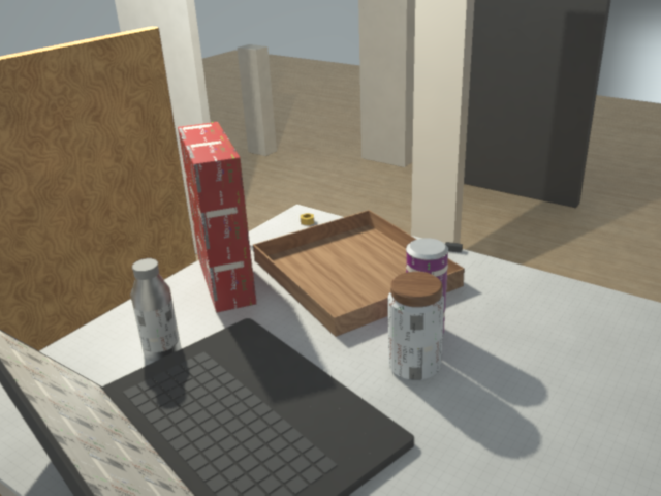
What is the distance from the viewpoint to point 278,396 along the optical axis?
764 millimetres

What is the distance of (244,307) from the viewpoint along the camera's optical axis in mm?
958

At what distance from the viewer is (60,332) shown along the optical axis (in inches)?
51.56

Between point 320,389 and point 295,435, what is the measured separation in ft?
0.262

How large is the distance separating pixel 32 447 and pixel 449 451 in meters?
0.458

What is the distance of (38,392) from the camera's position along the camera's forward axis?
1.899ft

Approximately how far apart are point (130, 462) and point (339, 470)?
0.673ft

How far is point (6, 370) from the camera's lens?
572 mm

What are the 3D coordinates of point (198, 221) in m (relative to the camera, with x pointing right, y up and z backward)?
(-0.188, 0.038, -0.931)

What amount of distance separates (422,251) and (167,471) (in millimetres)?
386

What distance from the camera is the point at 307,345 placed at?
0.868 meters

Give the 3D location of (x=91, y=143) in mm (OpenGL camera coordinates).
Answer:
(-458, 201, -1260)

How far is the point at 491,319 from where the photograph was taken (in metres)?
0.901

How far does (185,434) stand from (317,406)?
0.149m

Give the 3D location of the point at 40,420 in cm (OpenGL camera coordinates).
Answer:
(-22.6, -13.4, -51.4)

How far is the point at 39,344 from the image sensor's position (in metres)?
1.278

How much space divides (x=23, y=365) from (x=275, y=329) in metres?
0.353

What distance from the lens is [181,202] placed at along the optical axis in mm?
1486
